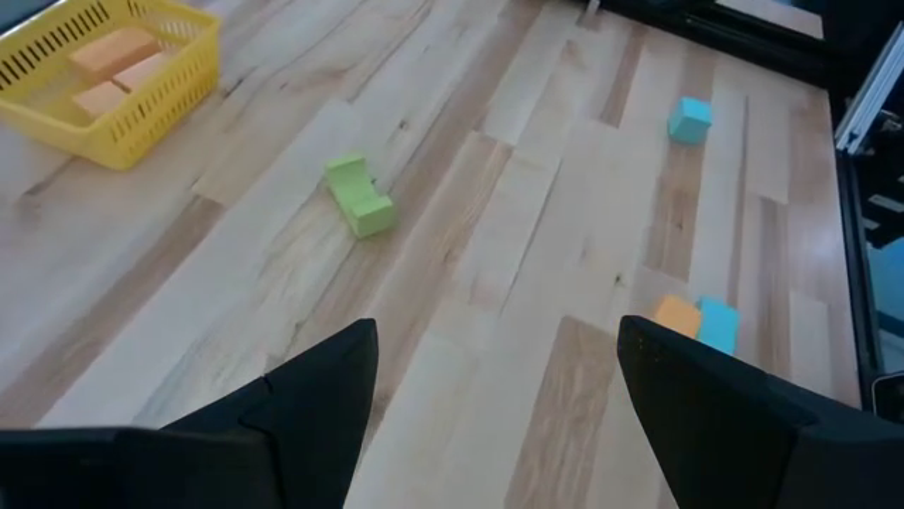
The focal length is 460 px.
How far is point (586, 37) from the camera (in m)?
0.54
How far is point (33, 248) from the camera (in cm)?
31.0
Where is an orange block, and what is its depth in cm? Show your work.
Location: (680, 317)
Edges: (658, 306), (699, 324)
Apparent size = sqrt((699 - 658)^2 + (324 - 306)^2) = 45 px
Actual size: about 3.2 cm
Distance = focal length * actual size / apparent size = 460 * 3.2 / 45 = 32.7 cm
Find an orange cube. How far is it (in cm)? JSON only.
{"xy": [102, 98], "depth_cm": 34.5}
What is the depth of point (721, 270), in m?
0.39
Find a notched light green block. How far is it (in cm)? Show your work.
Location: (369, 209)
Edges: (340, 159), (380, 230)
Apparent size = sqrt((380 - 340)^2 + (230 - 159)^2) = 81 px
Actual size: about 6.4 cm
Distance = focal length * actual size / apparent size = 460 * 6.4 / 81 = 36.3 cm
